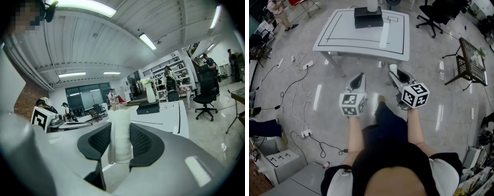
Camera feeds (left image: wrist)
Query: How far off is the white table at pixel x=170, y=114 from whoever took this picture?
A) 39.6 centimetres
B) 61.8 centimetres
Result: A
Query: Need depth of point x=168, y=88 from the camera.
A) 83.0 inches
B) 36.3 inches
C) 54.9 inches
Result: C
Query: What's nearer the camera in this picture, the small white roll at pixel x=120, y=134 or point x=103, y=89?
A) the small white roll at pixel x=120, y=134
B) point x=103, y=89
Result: A
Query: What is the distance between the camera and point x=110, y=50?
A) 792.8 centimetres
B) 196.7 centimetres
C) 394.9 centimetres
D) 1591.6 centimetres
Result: B
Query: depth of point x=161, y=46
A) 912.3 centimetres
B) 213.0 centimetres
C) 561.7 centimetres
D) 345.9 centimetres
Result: B
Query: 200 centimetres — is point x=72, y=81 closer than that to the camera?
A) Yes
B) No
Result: B
